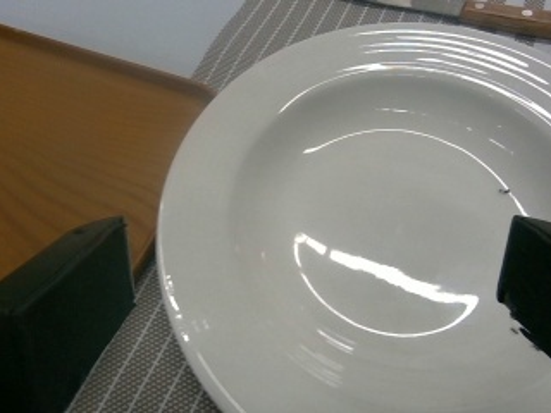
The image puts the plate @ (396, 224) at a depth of one hundred seventy-six millimetres.
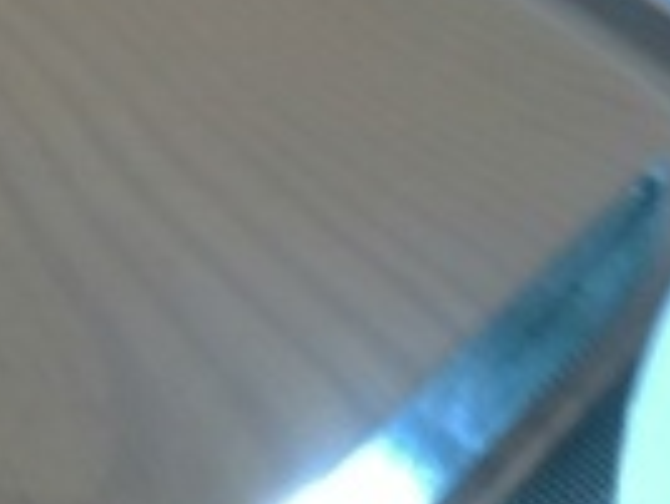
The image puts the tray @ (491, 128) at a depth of two hundred eighteen millimetres.
